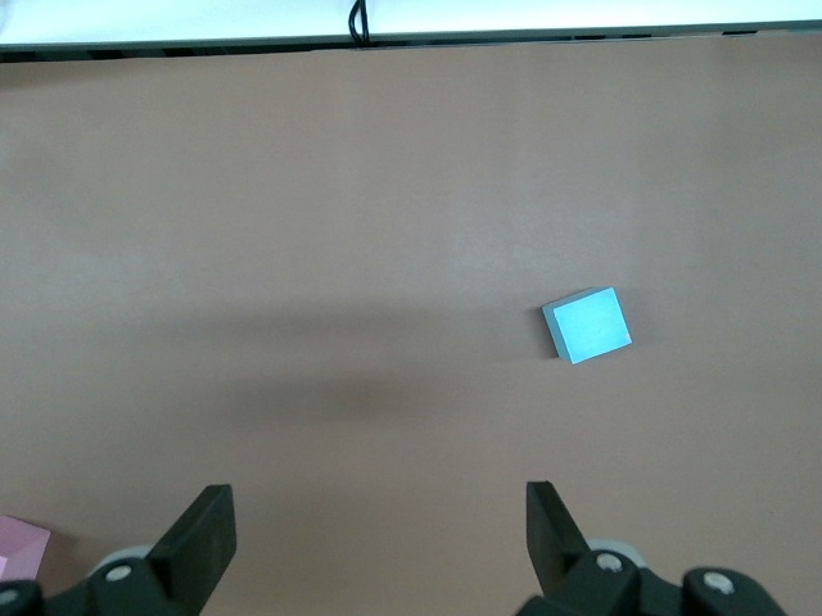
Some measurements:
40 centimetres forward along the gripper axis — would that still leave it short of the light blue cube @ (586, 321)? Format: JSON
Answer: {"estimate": false}
